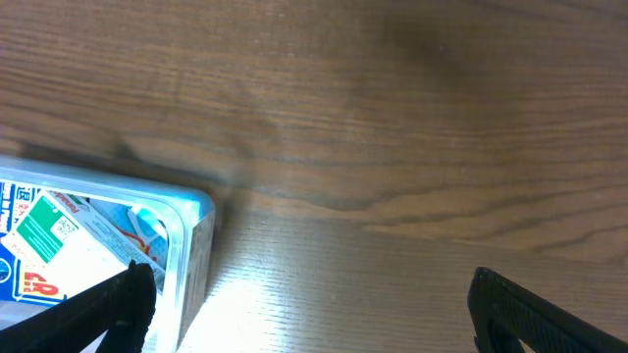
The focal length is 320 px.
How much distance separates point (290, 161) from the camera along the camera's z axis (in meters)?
0.265

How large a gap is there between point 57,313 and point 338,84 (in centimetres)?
23.3

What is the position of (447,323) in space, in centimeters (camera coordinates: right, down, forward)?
(11.9, 12.9, 27.5)

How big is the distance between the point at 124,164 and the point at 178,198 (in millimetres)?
75

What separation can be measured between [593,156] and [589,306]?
129 millimetres

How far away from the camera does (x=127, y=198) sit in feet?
0.658

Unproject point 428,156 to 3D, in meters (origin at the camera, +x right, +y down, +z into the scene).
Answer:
(0.097, -0.016, 0.264)

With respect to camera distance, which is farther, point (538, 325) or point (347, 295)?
point (347, 295)

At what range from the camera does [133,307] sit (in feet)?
0.279

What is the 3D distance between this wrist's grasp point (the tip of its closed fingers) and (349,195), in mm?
176

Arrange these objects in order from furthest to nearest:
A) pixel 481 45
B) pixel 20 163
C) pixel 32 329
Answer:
1. pixel 481 45
2. pixel 20 163
3. pixel 32 329

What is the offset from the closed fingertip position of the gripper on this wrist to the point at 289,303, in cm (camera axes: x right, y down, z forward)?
(-1.8, 7.6, 18.0)

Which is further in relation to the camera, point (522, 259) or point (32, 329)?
point (522, 259)

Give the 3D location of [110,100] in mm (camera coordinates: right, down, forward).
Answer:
(-167, -62, 263)

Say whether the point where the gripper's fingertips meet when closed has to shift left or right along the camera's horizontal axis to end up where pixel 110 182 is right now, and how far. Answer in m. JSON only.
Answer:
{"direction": "left", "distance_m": 0.136}

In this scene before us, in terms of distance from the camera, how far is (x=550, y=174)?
0.865ft

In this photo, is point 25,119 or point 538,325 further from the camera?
point 25,119

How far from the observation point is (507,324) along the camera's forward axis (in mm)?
78

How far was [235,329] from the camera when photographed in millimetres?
277

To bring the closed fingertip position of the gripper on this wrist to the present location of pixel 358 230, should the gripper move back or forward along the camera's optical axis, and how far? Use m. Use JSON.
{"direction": "forward", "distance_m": 0.174}

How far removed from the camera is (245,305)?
0.275m

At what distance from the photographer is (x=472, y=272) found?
10.67 inches

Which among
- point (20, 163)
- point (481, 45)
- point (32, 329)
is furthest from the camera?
point (481, 45)

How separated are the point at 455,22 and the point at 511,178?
13.7cm

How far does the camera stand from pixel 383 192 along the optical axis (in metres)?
0.267

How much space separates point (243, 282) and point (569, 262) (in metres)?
0.280
